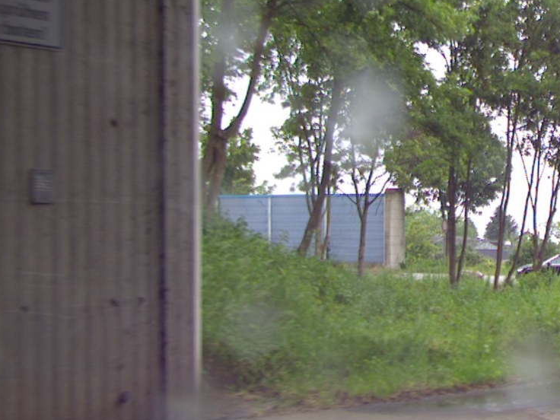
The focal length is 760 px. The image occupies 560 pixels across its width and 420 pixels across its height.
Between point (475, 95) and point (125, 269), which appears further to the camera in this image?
point (475, 95)

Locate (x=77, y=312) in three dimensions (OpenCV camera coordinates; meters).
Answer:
(-1.34, 0.68, 5.55)

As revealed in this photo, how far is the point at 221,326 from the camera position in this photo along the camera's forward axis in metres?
7.49

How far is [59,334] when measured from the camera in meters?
5.50

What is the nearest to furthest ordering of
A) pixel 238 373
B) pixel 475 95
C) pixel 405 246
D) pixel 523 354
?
pixel 238 373 → pixel 523 354 → pixel 475 95 → pixel 405 246

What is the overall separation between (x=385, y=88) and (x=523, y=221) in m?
7.13

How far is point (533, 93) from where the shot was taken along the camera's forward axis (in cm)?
1612

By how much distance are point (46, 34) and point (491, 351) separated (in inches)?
207

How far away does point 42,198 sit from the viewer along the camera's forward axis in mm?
5528

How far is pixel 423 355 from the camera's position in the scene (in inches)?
299

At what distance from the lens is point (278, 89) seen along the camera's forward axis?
30633 mm

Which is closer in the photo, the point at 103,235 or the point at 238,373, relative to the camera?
the point at 103,235

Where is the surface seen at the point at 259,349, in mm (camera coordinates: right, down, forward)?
(-173, 1294, 7433)

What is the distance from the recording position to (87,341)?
5.58 m

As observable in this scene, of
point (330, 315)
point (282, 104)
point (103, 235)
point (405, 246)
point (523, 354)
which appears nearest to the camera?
point (103, 235)

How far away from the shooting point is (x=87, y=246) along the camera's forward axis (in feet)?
18.4

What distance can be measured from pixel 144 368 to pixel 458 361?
129 inches

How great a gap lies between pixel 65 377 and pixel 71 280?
0.63 metres

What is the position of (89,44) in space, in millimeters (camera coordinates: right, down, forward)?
(-1262, -1089, 5697)

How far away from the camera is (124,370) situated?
567cm

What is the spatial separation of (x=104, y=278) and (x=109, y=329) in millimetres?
349

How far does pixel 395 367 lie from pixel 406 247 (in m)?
46.7

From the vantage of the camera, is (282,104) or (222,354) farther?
(282,104)
